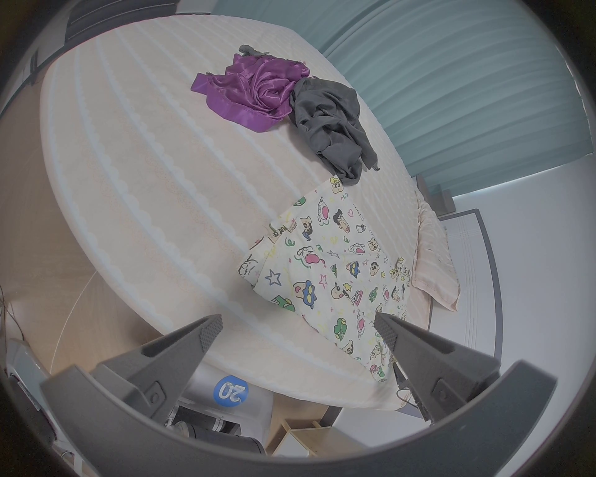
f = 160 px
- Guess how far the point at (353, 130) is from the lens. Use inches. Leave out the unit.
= 14.3
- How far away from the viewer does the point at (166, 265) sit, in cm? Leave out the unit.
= 16.8
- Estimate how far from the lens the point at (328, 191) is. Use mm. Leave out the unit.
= 368
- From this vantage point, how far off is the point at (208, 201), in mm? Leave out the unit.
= 215
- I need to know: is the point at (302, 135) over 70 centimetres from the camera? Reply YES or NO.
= NO
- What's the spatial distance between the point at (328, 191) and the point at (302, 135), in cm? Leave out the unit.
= 13.8
